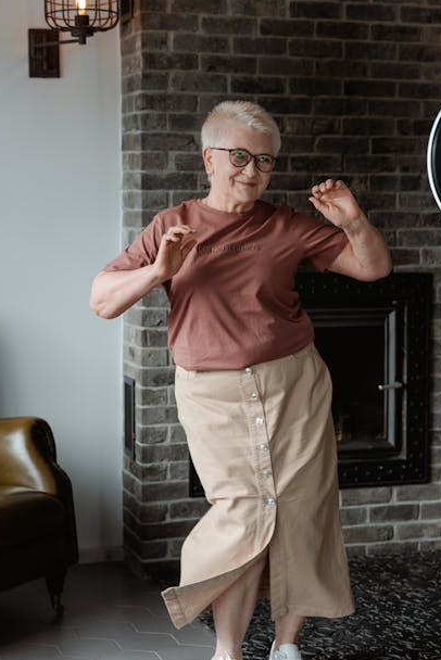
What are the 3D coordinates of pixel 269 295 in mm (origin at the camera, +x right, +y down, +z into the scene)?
(135, -94, 3333)

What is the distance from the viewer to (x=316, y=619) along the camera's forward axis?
13.5ft

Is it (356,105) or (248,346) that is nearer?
(248,346)

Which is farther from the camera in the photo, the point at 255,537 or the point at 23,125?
the point at 23,125

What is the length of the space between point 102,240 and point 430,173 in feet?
7.07

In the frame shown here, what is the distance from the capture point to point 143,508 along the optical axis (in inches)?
184

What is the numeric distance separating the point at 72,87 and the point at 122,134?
0.87 feet

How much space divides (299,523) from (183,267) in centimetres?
77

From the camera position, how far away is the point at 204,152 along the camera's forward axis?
11.0 feet

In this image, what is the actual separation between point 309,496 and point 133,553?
1.60 metres

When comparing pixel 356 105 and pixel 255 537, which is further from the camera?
pixel 356 105

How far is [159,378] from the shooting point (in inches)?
183

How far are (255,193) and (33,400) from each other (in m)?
1.81

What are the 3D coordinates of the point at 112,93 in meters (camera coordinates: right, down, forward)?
(-0.42, -0.93, 4.77)

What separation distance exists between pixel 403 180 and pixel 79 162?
129 centimetres

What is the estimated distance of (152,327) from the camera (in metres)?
4.61

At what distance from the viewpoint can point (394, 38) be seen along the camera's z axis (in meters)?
4.81

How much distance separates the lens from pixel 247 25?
4610mm

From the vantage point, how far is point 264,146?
3279mm

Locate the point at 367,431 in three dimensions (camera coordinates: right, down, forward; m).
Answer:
(0.60, 0.41, 4.96)

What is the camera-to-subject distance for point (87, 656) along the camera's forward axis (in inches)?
151
